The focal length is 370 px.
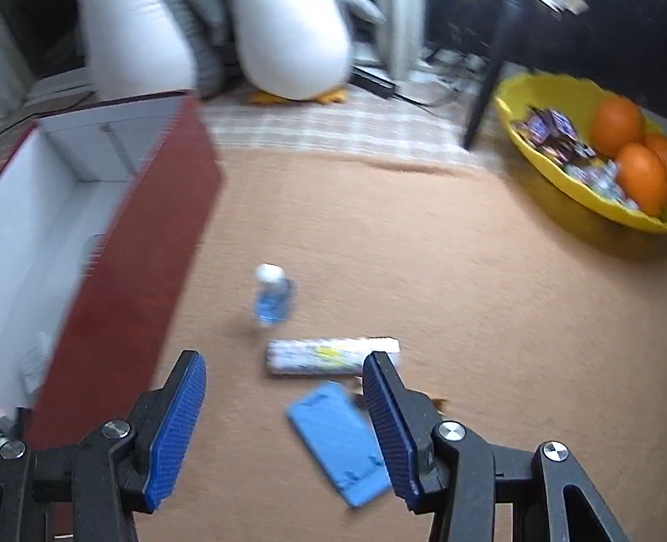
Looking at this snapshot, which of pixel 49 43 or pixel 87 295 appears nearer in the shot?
pixel 87 295

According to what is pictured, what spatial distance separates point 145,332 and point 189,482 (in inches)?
4.12

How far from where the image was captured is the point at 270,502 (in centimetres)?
19.2

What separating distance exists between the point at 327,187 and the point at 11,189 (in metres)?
0.298

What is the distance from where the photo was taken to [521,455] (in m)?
0.074

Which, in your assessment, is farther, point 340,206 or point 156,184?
point 340,206

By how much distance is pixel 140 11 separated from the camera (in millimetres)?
267

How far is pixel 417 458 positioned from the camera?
0.238 feet

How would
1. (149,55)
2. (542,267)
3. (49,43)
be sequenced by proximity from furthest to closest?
(49,43), (149,55), (542,267)

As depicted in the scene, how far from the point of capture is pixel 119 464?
6.2cm

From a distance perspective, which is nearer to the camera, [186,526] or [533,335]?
[186,526]

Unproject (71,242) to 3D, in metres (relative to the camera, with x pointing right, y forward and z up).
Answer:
(-0.253, 0.291, 0.028)

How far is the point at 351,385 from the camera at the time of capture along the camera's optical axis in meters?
0.230

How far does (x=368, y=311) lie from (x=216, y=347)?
0.109 m

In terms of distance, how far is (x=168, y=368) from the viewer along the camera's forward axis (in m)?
0.235

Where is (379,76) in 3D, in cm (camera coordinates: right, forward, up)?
(6.2, 40.0, 23.4)

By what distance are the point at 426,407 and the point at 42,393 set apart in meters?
0.163

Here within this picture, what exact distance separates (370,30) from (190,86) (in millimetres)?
236

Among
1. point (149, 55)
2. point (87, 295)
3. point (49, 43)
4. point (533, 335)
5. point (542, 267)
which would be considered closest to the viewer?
point (87, 295)

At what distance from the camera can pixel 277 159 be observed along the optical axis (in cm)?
33.2

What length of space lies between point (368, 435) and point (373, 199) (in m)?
0.186

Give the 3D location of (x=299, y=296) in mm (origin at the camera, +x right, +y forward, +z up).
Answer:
(-24, 262, -19)

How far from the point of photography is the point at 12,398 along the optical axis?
0.211 m
